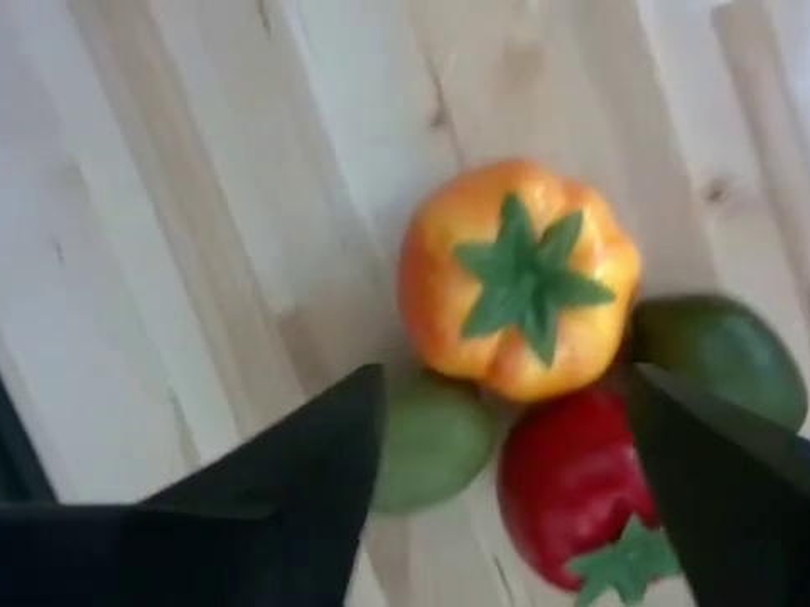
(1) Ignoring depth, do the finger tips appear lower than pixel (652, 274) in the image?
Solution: Yes
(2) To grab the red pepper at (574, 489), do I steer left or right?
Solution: Right
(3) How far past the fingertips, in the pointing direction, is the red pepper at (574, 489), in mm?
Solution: 47 mm
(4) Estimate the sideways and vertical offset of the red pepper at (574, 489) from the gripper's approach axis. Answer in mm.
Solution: 23 mm to the right / 62 mm down
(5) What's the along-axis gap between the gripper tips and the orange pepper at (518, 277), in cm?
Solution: 5.8 cm
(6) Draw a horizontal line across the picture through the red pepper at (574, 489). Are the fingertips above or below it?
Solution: Above
